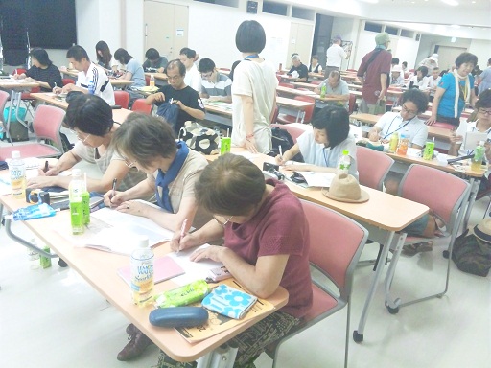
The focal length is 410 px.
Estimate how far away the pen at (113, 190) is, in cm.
178.0
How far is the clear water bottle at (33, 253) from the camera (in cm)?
257.7
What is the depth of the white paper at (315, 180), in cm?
250.2
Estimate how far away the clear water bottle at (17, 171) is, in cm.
186.5
